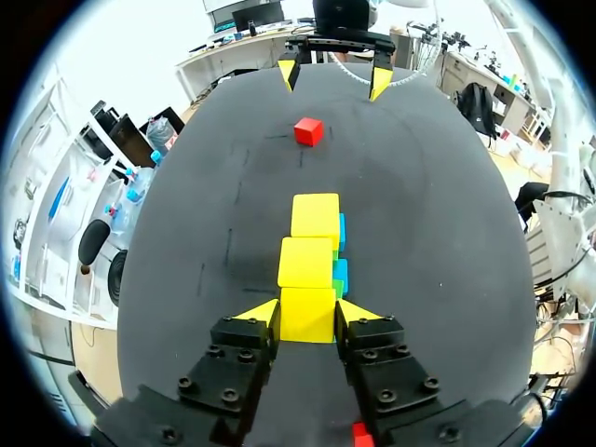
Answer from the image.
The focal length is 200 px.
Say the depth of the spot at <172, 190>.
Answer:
27.3 centimeters
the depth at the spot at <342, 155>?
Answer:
26.2 centimeters
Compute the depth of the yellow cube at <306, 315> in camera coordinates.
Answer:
9.6 centimeters
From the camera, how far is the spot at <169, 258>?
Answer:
21.9 centimeters
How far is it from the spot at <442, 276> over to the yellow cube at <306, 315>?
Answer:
17.3 centimeters
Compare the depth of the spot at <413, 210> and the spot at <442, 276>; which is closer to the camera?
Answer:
The spot at <442, 276>
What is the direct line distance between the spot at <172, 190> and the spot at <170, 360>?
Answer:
26.5 centimeters
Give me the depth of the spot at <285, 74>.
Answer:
16.6 centimeters
